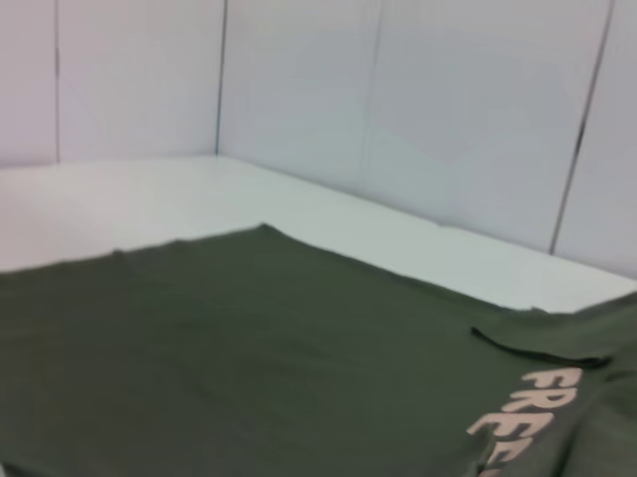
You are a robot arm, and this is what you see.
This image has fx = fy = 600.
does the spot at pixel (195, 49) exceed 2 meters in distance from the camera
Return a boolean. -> false
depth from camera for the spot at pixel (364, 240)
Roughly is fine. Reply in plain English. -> Roughly 0.89 meters from the viewpoint.
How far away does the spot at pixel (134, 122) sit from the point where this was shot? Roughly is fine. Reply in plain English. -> It's 1.15 meters away.
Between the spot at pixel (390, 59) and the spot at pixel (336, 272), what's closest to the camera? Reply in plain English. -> That would be the spot at pixel (336, 272).
